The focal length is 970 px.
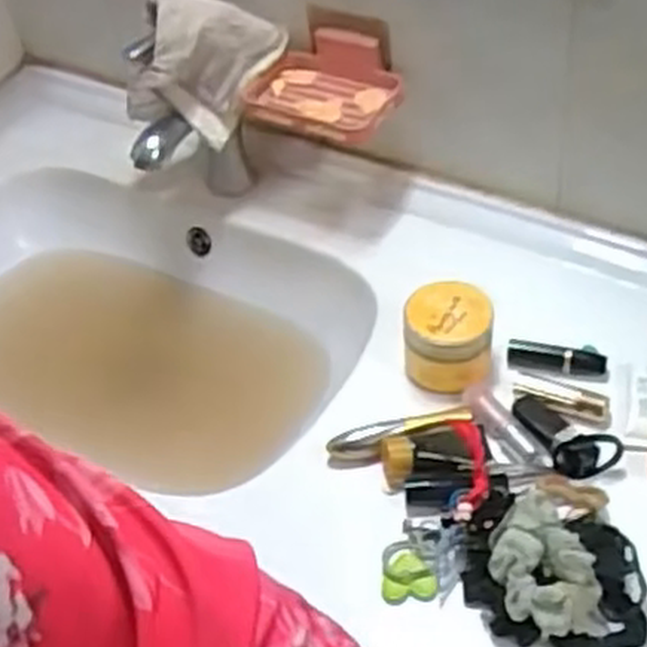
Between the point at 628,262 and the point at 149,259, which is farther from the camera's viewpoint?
the point at 149,259

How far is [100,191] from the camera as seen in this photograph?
978 millimetres

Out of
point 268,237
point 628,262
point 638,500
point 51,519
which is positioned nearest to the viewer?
point 51,519

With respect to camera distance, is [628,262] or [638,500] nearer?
[638,500]

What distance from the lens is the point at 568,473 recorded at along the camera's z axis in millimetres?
693

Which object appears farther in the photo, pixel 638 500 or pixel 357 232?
pixel 357 232

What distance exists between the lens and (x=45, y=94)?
3.483ft

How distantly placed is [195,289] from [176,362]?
7.8cm

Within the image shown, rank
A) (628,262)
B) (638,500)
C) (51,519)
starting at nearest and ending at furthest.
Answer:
1. (51,519)
2. (638,500)
3. (628,262)

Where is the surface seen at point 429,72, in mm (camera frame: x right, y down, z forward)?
(93, -222, 852)

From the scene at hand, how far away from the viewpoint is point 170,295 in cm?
99.1

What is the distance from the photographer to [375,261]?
2.910 feet

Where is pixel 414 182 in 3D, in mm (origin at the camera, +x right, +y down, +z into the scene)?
(85, -132, 905)

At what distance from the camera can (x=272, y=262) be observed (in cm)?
92.3

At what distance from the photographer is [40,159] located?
101.2 cm

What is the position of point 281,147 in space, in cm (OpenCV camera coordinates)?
(-4.1, -17.6, 98.0)

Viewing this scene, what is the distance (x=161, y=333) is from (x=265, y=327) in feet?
0.365

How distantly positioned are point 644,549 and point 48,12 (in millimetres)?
777

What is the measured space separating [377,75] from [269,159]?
0.598 ft

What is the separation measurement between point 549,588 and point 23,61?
0.805 m

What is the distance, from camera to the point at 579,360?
29.27 inches

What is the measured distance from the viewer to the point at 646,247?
2.652ft

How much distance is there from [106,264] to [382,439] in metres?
0.421
